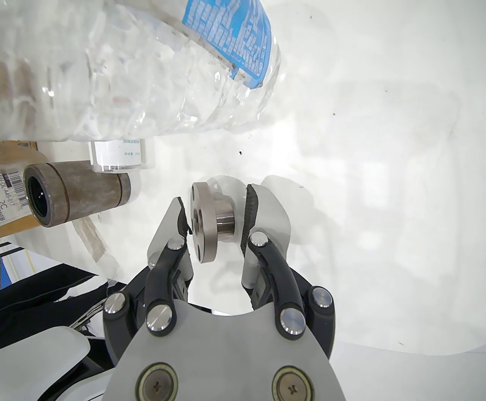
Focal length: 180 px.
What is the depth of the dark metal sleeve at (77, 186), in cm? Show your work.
Actual span ≈ 4.8 cm
Edge pixels: (71, 161), (86, 216)
Span in pixels = √((86 - 71)² + (216 - 161)²) = 57 px
Distance from the camera = focal length × actual span / span in pixels = 180 × 4.8 / 57 = 15.2 cm
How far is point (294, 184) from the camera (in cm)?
12.2
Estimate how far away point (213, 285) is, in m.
0.17
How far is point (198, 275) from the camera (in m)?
0.18
